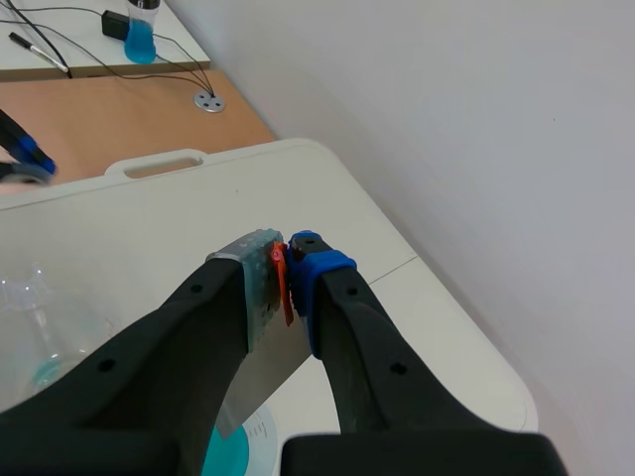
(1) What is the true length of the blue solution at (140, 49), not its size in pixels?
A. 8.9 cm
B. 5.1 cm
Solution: A
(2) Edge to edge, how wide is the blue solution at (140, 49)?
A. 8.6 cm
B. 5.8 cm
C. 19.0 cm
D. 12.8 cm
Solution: B
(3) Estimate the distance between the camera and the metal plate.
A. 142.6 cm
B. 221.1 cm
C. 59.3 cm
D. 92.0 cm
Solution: D
